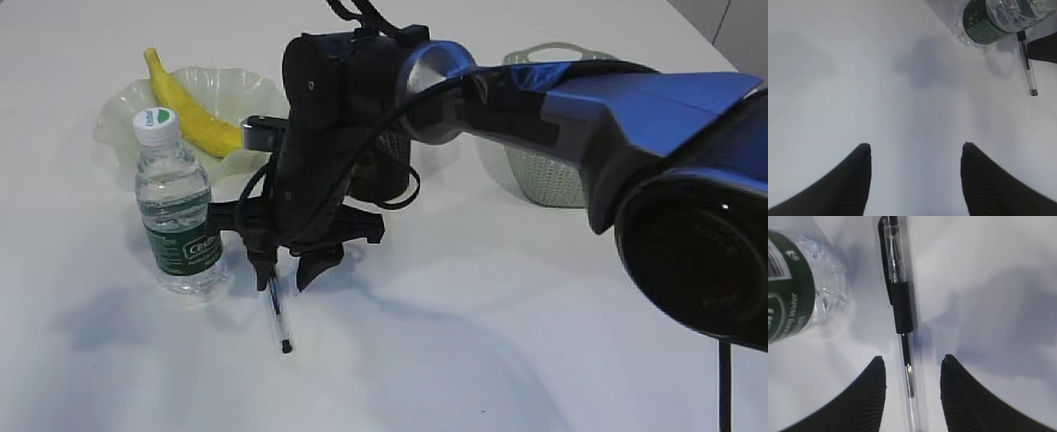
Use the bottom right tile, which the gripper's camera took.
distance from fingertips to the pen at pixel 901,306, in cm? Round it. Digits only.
3
